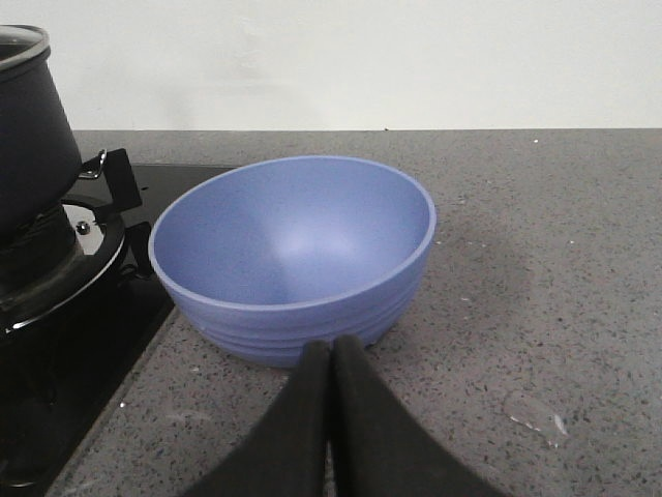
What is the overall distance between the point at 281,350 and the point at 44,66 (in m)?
0.23

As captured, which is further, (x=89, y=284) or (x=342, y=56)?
(x=342, y=56)

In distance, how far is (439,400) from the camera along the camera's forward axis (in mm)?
251

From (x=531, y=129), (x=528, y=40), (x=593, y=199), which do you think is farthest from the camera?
(x=531, y=129)

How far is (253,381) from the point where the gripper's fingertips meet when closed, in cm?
16.6

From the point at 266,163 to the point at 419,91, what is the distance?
257 mm

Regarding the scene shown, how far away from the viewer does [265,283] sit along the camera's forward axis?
1.032 feet

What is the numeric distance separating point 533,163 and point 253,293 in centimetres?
28.7

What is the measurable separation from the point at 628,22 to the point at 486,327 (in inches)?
13.46

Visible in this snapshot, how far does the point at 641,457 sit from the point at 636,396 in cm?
3.4

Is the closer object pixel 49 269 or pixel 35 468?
pixel 35 468

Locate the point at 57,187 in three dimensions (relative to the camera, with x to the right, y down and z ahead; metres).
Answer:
(-0.175, -0.031, 0.321)

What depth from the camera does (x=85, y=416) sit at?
0.848 feet

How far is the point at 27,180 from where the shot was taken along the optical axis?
29.8cm

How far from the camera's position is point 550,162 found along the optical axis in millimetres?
452

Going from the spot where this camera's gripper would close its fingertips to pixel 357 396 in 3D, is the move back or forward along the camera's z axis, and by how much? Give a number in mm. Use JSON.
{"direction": "back", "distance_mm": 31}

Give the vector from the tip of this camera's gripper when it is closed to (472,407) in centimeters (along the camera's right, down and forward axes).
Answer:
(6.6, 5.0, 12.9)

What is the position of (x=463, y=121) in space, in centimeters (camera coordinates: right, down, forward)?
(13.5, -12.1, 53.1)

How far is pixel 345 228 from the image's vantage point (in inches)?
13.01

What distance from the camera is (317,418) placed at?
8.0cm

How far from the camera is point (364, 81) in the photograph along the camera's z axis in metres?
0.53

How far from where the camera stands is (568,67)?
1.588ft

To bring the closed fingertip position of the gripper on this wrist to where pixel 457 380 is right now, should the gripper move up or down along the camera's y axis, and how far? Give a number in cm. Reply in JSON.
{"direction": "down", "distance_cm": 4.1}

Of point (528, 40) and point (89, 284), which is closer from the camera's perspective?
point (89, 284)

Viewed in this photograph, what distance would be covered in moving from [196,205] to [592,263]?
253mm

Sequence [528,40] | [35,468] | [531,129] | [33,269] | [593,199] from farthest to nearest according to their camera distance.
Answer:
[531,129]
[528,40]
[593,199]
[33,269]
[35,468]

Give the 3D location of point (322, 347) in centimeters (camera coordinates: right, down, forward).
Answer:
(-0.3, 2.3, 10.7)
